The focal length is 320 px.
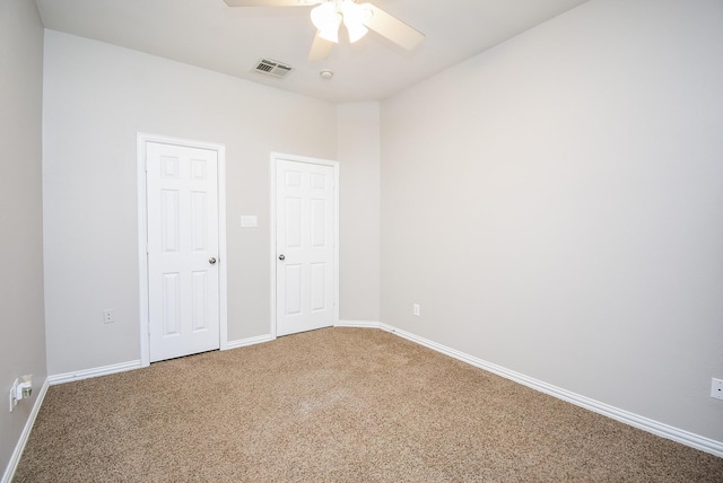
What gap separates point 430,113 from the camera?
11.0 feet

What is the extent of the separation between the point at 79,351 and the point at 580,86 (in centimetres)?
439

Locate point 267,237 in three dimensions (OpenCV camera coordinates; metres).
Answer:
(-1.05, -0.04, 3.58)

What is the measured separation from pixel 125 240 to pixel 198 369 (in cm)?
131

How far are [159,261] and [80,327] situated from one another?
0.77 metres

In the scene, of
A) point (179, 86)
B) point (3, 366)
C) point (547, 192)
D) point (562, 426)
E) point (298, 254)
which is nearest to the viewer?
point (3, 366)

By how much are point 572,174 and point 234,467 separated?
9.28 feet

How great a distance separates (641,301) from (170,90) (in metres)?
4.11

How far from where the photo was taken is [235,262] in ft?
11.1

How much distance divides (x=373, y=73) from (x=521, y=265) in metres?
2.34

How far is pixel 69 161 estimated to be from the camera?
2.60 metres

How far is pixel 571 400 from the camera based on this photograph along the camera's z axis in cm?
232

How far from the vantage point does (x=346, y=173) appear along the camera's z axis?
4059 mm

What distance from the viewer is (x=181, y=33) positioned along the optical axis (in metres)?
2.60

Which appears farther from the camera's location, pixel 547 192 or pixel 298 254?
pixel 298 254

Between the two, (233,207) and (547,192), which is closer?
(547,192)

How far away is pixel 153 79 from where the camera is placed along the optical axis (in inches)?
115

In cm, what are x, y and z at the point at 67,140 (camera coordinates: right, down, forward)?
(-238, -82, 259)

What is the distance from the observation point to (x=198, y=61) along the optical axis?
3.03 meters

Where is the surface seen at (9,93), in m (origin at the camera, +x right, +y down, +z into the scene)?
(-1.94, -0.82, 1.77)

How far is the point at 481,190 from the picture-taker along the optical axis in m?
2.90

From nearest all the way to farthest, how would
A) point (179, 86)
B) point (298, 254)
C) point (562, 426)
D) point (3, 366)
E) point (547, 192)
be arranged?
1. point (3, 366)
2. point (562, 426)
3. point (547, 192)
4. point (179, 86)
5. point (298, 254)

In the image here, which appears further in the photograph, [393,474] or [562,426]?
[562,426]
